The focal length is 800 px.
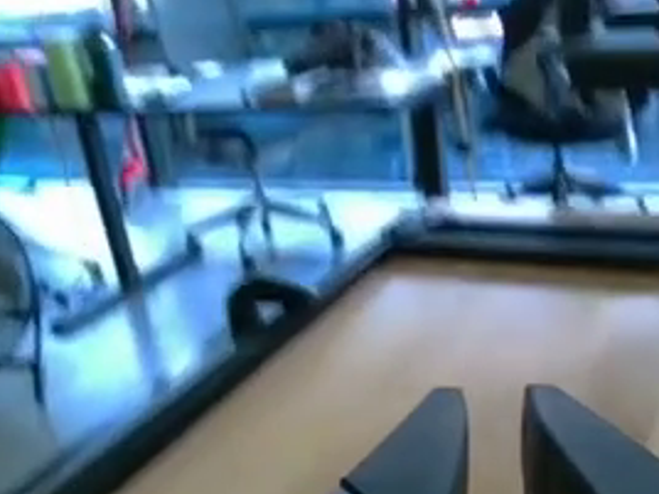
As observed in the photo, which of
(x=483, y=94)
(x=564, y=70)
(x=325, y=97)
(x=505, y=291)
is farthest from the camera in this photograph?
(x=483, y=94)

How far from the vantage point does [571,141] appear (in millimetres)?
2921

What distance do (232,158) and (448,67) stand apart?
1.31 m

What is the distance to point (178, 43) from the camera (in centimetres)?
316.5

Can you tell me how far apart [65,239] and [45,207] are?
0.35 metres

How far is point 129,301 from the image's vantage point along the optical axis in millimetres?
3034

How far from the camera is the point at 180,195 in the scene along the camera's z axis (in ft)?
12.98

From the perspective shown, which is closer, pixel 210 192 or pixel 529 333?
pixel 529 333

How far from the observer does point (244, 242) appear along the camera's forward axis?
11.317ft

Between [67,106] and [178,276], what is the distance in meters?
0.89

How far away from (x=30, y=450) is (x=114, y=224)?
113.2 cm

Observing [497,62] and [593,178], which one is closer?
[497,62]

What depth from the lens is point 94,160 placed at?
9.830 ft

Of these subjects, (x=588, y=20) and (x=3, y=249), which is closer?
(x=588, y=20)

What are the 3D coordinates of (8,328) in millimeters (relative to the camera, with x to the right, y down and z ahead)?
(-1002, 260, 2639)

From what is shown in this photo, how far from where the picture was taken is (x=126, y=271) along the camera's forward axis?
314.7 cm

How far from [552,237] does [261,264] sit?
2.51 m

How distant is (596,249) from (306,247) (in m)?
2.62

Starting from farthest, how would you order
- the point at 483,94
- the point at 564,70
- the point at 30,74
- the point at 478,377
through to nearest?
the point at 483,94, the point at 30,74, the point at 564,70, the point at 478,377

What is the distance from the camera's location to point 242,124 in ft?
10.42

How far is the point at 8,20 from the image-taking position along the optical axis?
4.06 meters

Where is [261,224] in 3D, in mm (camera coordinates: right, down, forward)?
(-278, -92, 3503)

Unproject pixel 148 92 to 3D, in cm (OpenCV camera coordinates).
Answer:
(-53.8, -46.8, 252.6)
